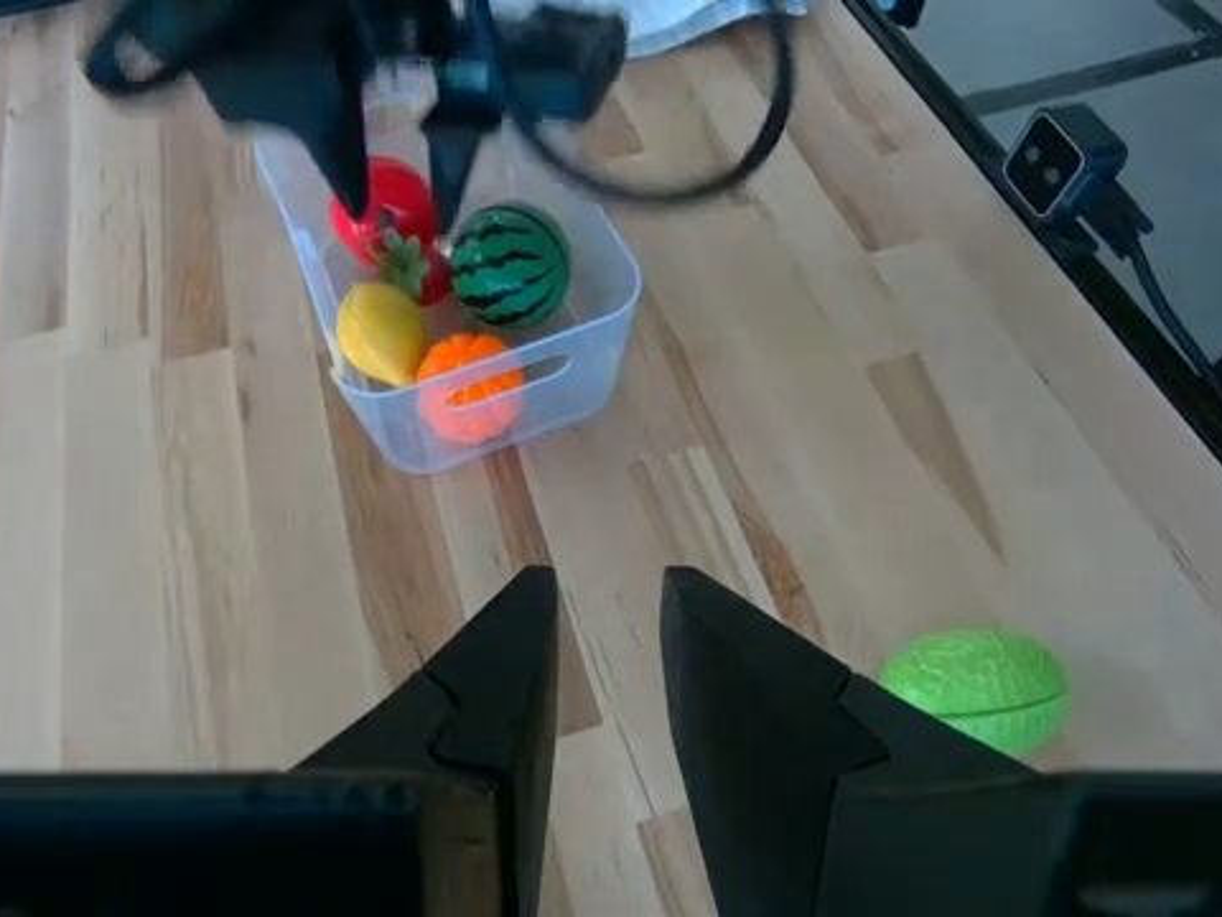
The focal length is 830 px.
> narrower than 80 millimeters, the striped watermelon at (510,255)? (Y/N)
Y.
